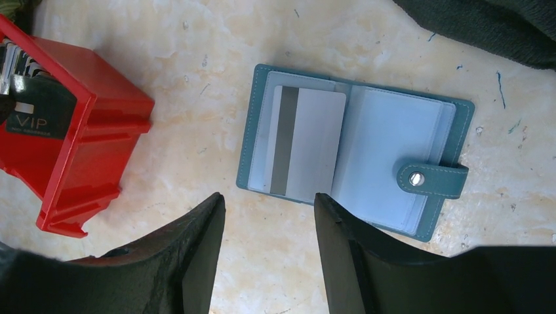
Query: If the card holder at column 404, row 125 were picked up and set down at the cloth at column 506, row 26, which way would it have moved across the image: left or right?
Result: right
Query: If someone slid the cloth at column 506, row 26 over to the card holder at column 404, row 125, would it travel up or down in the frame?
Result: down
